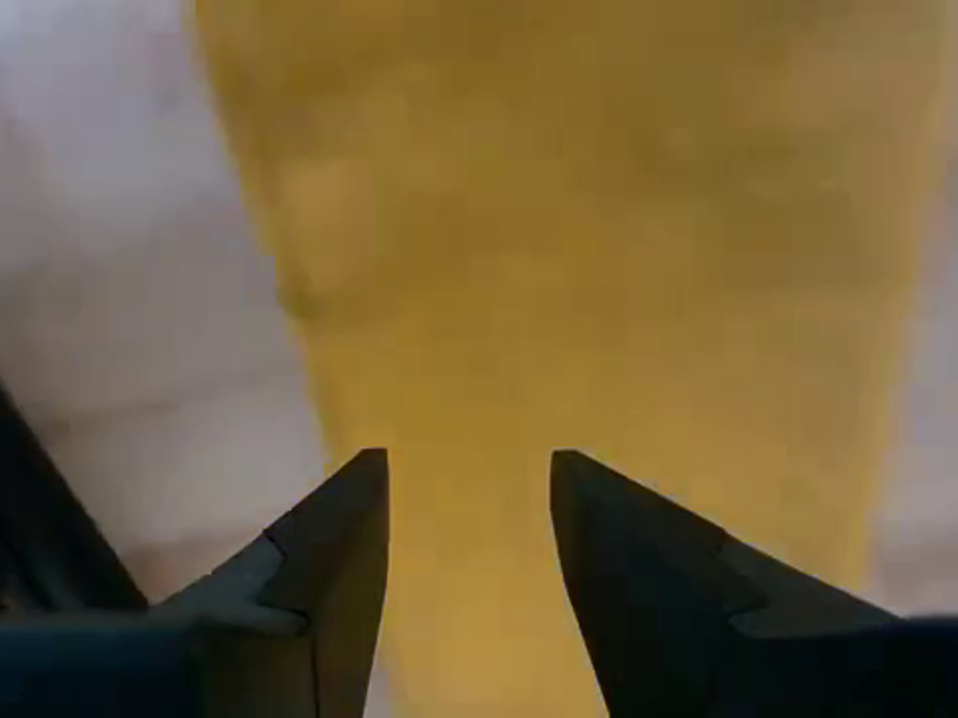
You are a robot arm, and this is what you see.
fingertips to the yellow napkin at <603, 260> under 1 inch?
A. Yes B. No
B

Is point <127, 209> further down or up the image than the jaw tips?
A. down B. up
B

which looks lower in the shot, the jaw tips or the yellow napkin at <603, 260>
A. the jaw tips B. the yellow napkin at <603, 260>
A

